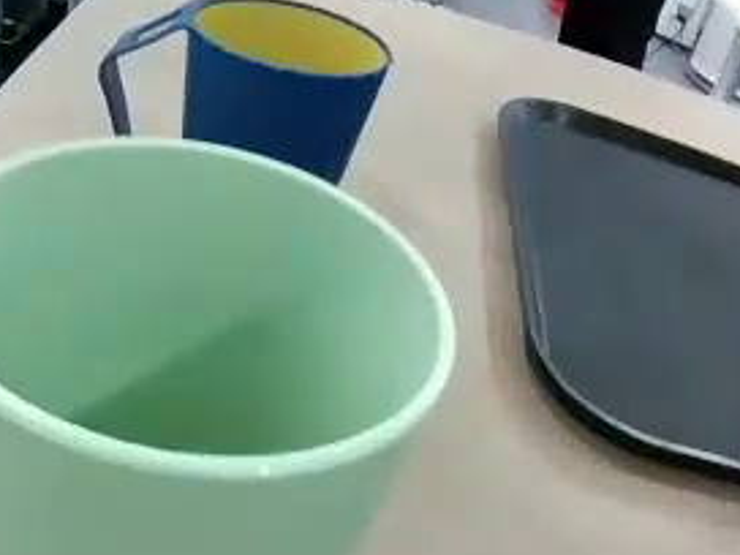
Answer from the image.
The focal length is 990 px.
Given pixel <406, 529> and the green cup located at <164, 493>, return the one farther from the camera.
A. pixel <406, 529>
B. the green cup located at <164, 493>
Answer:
A
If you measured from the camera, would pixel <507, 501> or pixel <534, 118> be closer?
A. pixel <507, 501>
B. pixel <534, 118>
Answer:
A
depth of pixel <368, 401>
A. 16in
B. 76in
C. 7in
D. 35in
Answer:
C
